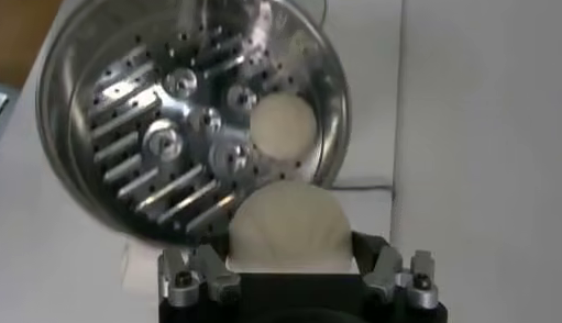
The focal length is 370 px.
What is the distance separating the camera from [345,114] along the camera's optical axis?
0.38 m

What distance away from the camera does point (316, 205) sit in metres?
0.23

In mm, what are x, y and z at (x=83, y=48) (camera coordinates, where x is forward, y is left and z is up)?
(366, 203, 115)

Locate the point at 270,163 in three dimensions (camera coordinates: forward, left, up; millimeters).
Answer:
(420, 13, -2)

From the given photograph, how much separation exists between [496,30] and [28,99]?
69.4cm

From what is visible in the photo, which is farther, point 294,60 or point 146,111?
point 294,60

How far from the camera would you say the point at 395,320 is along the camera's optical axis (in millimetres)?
138

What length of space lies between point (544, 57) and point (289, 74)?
1.061 ft

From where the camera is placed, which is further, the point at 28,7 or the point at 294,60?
the point at 28,7

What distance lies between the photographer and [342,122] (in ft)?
1.24

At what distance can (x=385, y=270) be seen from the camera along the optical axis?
0.538ft

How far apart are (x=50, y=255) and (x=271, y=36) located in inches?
15.78

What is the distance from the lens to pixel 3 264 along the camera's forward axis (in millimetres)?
452

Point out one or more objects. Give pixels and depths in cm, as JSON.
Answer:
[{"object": "steamer", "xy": [72, 74], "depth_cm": 36.2}, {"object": "cream-white baozi", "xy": [288, 227], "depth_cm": 23.0}]

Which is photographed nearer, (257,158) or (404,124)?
(257,158)

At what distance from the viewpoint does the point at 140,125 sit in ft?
1.29

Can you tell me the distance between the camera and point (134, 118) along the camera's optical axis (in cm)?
39.4

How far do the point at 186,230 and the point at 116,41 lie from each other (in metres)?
0.23
